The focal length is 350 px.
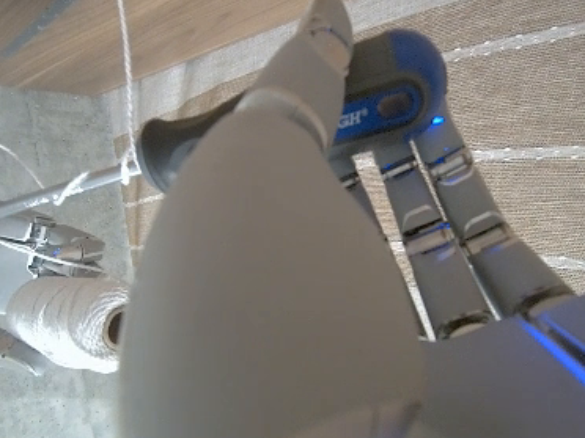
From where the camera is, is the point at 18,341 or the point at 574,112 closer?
the point at 18,341

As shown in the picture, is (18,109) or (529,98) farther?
(18,109)

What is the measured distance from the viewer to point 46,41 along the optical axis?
585 millimetres

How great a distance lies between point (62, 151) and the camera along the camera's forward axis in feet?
2.953

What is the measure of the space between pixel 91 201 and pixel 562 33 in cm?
96.5

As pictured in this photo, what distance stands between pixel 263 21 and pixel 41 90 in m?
0.661

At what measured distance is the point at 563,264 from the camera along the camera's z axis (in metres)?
0.366

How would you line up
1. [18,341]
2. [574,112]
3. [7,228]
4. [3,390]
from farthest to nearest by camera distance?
[3,390]
[574,112]
[7,228]
[18,341]

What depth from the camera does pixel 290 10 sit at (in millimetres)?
484

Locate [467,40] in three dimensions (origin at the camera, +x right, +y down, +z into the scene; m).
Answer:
(0.199, -0.183, 0.413)

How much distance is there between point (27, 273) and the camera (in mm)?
296

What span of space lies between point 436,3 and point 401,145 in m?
0.381

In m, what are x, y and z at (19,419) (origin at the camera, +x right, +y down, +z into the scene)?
(-0.620, 0.422, 0.759)

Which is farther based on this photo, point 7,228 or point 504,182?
point 504,182

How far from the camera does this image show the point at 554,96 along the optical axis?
14.55 inches

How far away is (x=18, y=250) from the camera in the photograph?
29.2 cm

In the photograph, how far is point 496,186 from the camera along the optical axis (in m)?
0.402

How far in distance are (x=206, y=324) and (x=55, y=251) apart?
31.5cm

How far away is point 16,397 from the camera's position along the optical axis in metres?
0.760

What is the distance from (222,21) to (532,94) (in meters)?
0.399

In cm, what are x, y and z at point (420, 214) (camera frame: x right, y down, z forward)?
(4.2, -0.1, 11.3)

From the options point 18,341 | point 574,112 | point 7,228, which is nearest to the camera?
point 18,341

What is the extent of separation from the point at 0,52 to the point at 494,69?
2.439 feet
